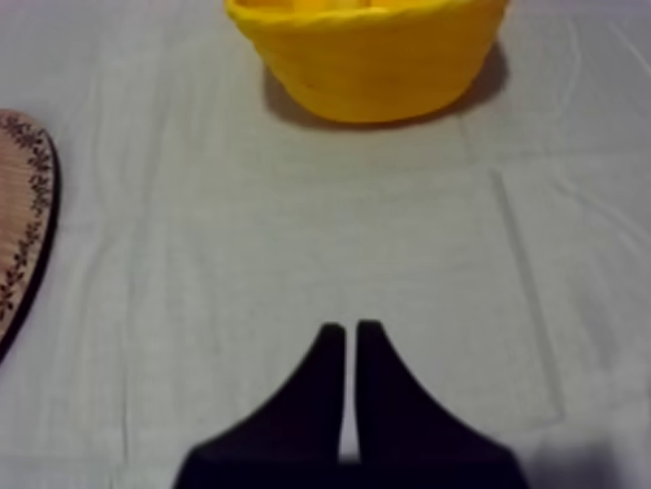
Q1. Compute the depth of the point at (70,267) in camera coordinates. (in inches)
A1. 12.4 in

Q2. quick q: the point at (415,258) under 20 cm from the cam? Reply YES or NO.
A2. NO

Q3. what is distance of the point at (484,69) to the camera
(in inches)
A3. 13.9 in

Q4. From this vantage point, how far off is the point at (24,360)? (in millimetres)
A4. 285 mm

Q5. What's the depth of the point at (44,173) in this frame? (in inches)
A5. 13.6 in

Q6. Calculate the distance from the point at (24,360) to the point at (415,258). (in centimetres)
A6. 26.0 cm

